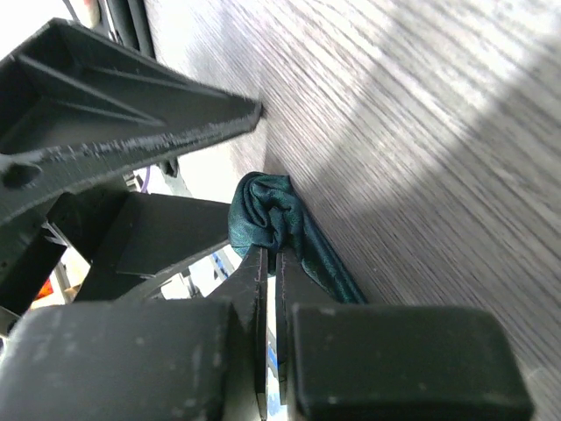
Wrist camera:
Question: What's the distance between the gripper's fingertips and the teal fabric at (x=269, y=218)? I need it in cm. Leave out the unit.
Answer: 1.8

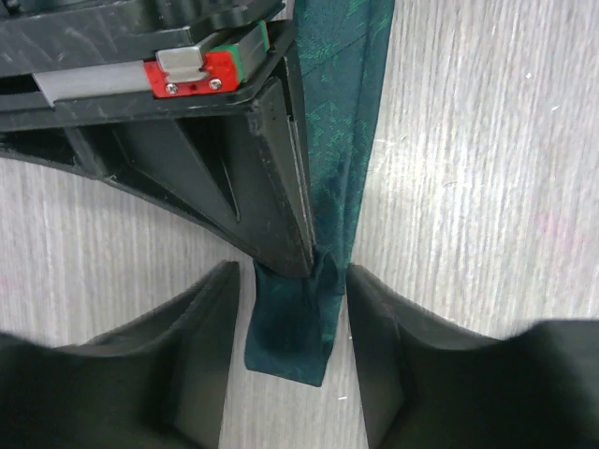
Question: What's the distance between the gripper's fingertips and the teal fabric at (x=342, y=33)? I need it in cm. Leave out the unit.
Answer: 10.1

